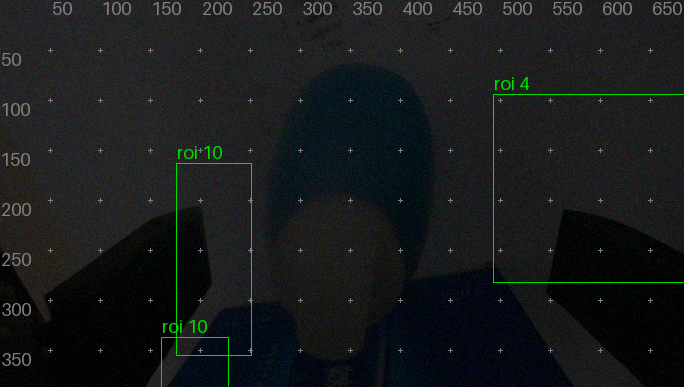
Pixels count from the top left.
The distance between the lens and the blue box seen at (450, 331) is 22.9 cm.
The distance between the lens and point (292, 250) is 8.2 cm.
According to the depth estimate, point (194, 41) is 24.7 cm from the camera.
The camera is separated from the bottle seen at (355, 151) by 9.7 cm.
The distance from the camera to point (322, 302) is 7.7 cm.
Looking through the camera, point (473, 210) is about 27.0 cm away.
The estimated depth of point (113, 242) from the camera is 30.7 cm.
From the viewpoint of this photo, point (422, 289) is 27.7 cm away.
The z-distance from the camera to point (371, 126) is 10.1 cm.
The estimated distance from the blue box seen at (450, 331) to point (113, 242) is 28.8 cm.
